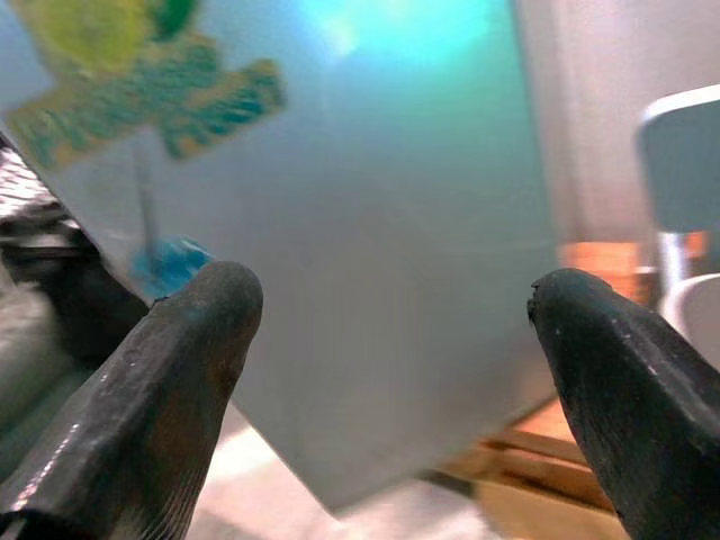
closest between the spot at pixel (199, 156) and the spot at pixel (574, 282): spot at pixel (574, 282)
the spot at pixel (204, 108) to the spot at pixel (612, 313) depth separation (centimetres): 27.1
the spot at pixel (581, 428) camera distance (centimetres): 8.2
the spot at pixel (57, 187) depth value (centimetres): 35.6
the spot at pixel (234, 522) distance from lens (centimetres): 95.3
